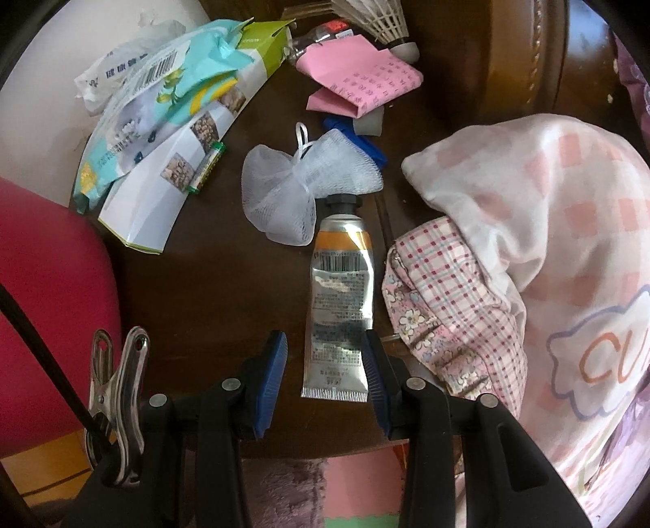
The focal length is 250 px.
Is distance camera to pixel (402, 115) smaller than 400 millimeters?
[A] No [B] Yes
B

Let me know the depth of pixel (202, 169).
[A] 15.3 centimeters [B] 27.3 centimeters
A

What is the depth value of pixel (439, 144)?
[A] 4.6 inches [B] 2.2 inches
A

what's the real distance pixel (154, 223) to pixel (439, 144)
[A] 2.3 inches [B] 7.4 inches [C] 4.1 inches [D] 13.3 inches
B

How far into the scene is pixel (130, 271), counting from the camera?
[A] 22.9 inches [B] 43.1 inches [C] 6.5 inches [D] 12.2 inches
C

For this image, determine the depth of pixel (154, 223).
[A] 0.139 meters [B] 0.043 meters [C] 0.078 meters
A

